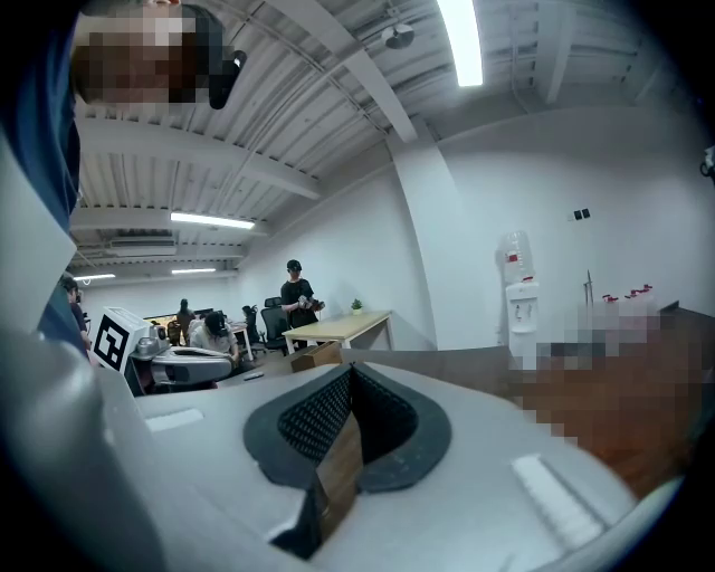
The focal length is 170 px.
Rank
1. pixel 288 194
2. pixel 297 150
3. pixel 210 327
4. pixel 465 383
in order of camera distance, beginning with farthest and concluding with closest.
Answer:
pixel 288 194
pixel 297 150
pixel 210 327
pixel 465 383

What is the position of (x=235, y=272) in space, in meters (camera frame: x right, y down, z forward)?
(-3.816, -0.291, 4.594)

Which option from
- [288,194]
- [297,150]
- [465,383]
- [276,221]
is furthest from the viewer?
[276,221]

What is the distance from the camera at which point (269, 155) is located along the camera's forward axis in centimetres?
169.2

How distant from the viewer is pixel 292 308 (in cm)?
203.9

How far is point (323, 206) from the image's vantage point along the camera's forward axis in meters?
2.532

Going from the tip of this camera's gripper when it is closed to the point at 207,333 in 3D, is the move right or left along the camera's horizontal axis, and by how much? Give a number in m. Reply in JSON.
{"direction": "left", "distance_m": 1.379}

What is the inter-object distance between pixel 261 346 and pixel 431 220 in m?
3.941

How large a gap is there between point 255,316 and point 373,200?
128.51 inches

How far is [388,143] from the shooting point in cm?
164.8

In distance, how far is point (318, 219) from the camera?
2.606 metres

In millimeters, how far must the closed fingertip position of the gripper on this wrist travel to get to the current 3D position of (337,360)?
756

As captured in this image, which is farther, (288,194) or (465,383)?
(288,194)

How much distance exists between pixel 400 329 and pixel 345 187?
6.763ft

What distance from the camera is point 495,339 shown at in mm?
1427

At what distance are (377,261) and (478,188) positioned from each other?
1.447 meters

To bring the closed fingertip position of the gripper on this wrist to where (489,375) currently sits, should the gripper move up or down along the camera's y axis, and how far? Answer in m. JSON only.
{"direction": "down", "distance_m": 0.244}

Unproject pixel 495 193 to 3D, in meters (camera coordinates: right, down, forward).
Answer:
(1.406, -0.889, 1.302)

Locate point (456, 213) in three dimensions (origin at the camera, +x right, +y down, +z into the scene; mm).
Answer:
(943, -640, 1395)

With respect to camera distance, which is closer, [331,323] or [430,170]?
[430,170]

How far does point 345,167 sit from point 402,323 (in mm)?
2307

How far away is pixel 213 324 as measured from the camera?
119.2 centimetres

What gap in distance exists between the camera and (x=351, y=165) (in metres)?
2.104

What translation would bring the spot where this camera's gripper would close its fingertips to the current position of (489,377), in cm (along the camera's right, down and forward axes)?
(42.1, 24.5, 29.3)

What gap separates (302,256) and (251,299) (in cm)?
250.6

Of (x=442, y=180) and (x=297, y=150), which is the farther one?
(x=297, y=150)

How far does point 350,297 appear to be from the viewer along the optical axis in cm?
240.9
